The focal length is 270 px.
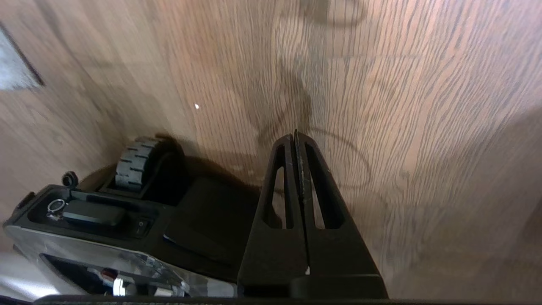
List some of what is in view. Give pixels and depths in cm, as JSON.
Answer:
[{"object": "base wheel", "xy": [134, 163], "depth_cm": 46.3}]

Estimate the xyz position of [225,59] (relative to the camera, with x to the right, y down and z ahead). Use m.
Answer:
(-0.063, -0.133, 0.408)

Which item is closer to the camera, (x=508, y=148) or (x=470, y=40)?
(x=470, y=40)

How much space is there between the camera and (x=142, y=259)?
0.359 meters

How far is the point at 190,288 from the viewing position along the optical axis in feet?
1.278

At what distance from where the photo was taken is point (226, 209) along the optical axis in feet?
1.600

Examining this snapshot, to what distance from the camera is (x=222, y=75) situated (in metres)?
0.427

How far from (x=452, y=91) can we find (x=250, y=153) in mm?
345

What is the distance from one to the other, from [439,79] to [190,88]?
1.230 ft

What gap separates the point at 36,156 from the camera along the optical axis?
713mm

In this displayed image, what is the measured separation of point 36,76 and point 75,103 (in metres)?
0.074

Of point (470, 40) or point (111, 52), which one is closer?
point (470, 40)

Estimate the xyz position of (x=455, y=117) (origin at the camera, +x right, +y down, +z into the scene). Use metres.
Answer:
(0.281, -0.046, 0.398)

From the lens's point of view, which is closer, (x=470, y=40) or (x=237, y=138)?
(x=470, y=40)

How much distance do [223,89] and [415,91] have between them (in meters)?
0.289

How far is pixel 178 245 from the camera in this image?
1.214 feet

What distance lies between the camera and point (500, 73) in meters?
0.343

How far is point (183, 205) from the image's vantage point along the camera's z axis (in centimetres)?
44.4
